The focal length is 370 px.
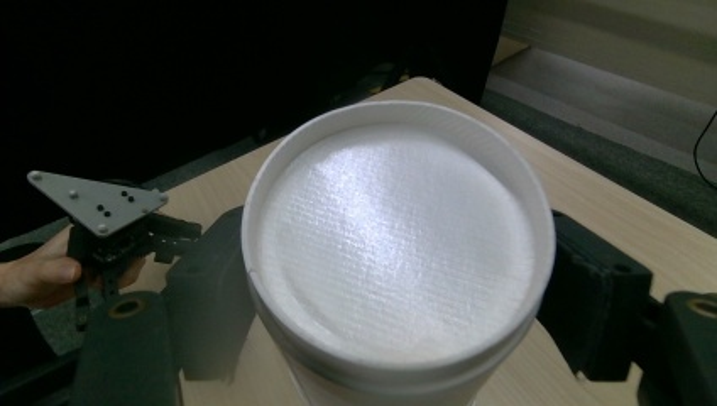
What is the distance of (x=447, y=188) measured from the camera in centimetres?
8.1

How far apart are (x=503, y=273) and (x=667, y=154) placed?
1.85 meters

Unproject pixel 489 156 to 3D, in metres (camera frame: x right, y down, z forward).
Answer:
(0.030, -0.010, 0.083)

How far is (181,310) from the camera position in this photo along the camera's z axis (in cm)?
6.7

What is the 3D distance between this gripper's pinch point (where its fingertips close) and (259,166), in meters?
0.49

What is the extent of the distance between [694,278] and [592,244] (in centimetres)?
42.6

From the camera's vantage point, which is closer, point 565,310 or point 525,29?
point 565,310

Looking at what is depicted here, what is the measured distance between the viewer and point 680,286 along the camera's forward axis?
37.0cm

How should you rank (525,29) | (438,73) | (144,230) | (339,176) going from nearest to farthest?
(339,176), (144,230), (438,73), (525,29)

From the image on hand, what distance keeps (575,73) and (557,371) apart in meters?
2.01

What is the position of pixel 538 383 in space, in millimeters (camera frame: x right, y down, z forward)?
(161, 161, 325)

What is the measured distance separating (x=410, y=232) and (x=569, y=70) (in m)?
2.27

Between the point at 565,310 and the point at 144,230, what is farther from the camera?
the point at 144,230

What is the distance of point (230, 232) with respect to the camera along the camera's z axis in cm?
8.1

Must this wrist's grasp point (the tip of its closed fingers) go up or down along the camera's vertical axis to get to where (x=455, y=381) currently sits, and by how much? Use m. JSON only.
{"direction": "down", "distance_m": 0.024}

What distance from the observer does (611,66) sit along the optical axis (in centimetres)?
142.7

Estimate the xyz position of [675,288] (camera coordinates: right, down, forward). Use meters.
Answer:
(0.322, 0.087, 0.369)

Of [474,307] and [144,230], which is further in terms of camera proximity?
[144,230]

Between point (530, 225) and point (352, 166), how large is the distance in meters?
0.04

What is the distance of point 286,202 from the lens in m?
0.08

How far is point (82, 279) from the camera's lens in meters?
0.30

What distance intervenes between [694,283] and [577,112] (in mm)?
1582

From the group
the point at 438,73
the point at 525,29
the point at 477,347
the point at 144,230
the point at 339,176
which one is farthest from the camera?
the point at 525,29

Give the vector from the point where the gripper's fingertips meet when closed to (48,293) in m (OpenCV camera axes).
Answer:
(-0.280, 0.073, 0.207)

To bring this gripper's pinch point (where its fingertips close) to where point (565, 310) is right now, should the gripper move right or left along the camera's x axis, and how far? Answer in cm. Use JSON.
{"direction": "right", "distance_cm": 3.6}

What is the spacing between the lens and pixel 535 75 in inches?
77.13

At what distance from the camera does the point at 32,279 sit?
299mm
